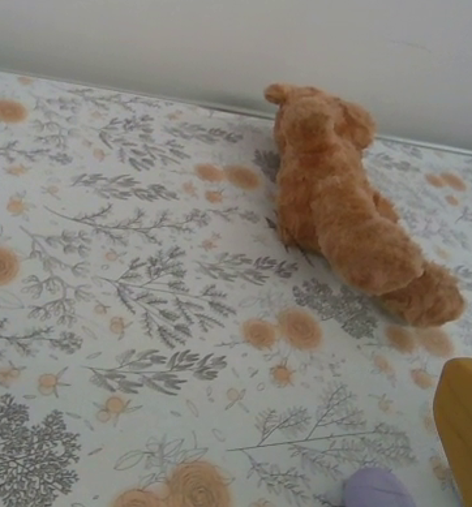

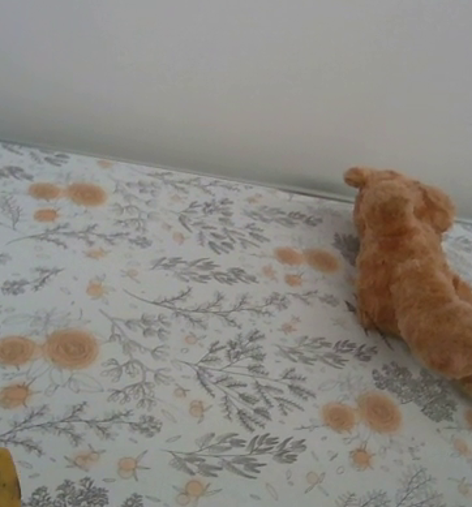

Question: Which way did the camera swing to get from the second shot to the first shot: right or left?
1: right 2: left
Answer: 1

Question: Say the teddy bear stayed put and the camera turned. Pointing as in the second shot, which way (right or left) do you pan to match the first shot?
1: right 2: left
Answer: 1

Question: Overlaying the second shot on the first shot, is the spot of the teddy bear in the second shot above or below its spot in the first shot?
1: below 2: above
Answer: 1

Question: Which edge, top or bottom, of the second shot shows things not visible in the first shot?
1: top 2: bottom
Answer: 1

